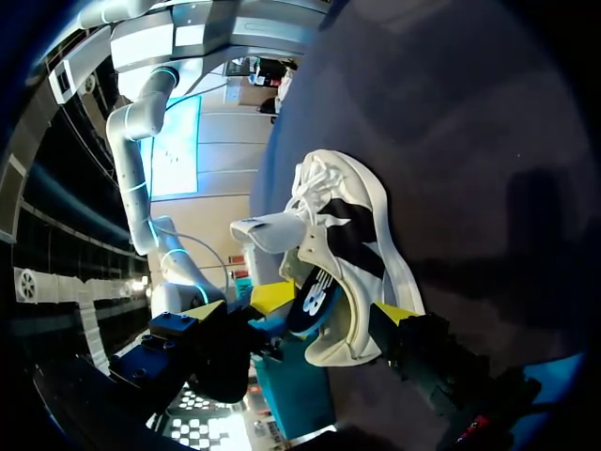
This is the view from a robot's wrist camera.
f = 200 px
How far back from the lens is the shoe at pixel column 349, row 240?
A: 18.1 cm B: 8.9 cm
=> A
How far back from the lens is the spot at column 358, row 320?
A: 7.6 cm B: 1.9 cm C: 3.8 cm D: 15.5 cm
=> D
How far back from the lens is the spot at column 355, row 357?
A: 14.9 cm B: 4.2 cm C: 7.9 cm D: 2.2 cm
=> A
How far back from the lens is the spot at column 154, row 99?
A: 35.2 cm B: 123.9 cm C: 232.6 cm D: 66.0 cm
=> A
